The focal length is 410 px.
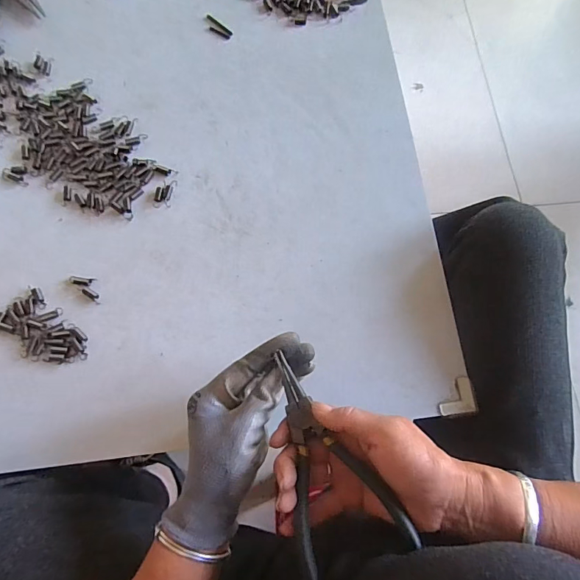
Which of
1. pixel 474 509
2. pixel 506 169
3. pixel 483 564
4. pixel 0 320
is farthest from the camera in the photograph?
pixel 506 169

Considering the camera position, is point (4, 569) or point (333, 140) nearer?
point (4, 569)

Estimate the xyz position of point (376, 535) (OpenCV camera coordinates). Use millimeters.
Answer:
(64, 181, 288)

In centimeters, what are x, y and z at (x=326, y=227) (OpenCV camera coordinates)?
(4.5, -7.2, 48.1)

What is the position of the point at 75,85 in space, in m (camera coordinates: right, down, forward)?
(-0.268, -0.258, 0.560)

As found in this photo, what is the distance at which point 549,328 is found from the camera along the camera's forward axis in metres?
0.38

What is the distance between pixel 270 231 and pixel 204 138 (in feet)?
0.51

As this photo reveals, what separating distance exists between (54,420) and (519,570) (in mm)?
418

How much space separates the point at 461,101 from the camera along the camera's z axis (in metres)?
1.03

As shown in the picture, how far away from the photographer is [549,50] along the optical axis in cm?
110.4

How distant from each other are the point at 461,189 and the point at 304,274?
0.69 metres

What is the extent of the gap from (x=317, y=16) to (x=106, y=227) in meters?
0.41

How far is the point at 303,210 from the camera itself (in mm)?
490

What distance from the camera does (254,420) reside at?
323 mm

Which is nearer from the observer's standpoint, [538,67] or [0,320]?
[0,320]

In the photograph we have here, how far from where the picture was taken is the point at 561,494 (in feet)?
0.89

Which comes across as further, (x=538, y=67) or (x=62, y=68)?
(x=538, y=67)

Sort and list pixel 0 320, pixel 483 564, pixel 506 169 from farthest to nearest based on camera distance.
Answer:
pixel 506 169 → pixel 0 320 → pixel 483 564

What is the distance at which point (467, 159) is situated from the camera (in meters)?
1.00

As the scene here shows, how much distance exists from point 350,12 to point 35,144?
1.459 ft

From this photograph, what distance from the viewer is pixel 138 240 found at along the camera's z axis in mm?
485

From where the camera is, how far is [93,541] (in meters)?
0.37

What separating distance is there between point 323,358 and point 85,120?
417 mm
